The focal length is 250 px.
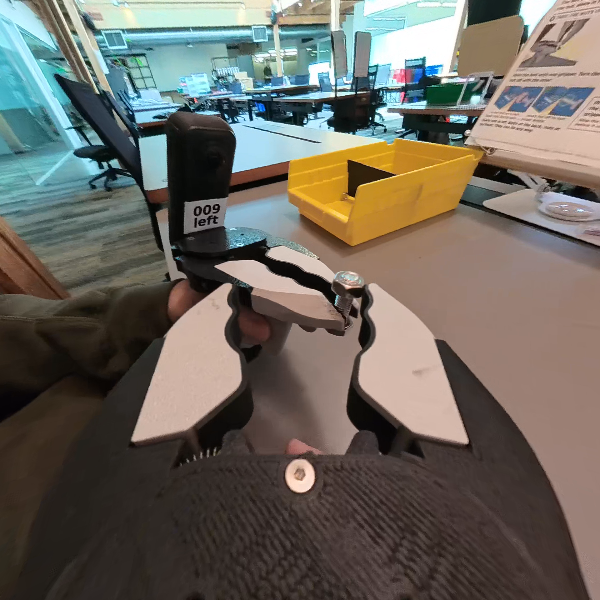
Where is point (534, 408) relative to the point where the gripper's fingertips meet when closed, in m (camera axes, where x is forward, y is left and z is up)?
(0.064, -0.195, -0.098)

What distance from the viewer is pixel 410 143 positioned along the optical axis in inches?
21.77

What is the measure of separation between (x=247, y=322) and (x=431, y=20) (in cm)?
761.8

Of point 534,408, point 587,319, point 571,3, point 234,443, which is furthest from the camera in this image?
point 571,3

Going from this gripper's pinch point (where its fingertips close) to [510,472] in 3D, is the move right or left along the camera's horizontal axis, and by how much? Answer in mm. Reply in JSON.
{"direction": "right", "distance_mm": 45}

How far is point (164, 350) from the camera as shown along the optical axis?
84mm

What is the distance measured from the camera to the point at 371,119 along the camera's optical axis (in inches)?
148.13

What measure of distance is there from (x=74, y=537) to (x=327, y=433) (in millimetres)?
186

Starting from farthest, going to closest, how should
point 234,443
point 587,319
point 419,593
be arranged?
point 587,319, point 234,443, point 419,593

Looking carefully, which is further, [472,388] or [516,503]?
[472,388]

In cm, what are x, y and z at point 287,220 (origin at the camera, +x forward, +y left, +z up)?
(53.1, 2.5, 16.8)

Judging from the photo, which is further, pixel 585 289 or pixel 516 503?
pixel 585 289

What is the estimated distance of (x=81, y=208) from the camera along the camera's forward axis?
295.0 centimetres

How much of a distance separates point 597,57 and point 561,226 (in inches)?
8.73

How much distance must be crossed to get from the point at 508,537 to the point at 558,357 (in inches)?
11.44

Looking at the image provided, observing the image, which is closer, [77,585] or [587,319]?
[77,585]

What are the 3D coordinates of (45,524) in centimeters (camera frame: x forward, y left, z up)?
(4.7, 4.7, -4.1)

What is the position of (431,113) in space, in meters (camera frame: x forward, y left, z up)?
(1.714, -0.893, 1.271)

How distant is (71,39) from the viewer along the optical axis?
3360 millimetres

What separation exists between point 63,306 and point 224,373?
0.251 metres

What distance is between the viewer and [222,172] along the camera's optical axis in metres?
0.192

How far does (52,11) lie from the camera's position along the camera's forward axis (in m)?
3.168

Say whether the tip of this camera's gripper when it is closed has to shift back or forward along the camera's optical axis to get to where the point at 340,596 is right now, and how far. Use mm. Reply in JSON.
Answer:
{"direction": "back", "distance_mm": 108}

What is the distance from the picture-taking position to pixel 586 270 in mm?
337

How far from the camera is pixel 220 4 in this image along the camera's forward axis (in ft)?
15.892

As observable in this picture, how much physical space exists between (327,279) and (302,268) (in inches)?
0.83

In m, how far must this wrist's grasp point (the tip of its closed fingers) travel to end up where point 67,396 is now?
0.233
